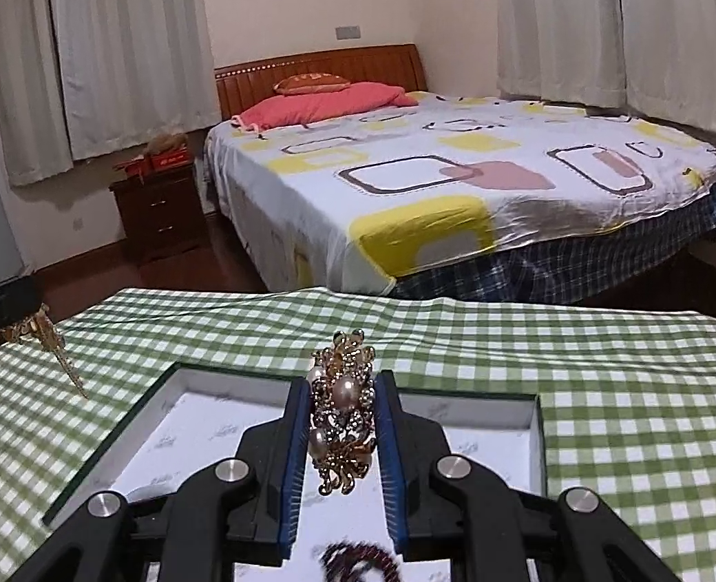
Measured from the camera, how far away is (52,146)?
1821 millimetres

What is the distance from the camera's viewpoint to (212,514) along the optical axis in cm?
6.1

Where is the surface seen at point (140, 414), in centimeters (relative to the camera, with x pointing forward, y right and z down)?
(33.1, -19.4, 11.1)

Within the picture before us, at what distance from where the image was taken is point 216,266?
6.336 ft

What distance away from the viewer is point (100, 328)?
519 millimetres

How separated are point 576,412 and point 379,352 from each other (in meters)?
0.19

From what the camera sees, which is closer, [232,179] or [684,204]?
[684,204]

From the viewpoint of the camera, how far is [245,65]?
2201mm

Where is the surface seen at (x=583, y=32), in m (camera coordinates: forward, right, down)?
(1.314, 0.943, -1.052)

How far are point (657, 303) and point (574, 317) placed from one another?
0.95 m

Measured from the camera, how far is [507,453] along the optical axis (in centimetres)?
28.6

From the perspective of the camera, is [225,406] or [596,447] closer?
[596,447]

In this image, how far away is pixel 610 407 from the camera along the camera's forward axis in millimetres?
302

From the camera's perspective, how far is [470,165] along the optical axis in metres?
0.78

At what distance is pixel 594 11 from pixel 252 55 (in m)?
1.92

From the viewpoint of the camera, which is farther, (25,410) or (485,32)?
(485,32)

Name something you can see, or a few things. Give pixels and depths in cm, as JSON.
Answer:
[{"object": "bed", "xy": [457, 184], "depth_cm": 67.0}, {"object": "nightstand", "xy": [158, 212], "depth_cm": 202.0}]

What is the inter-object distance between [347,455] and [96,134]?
2483 millimetres
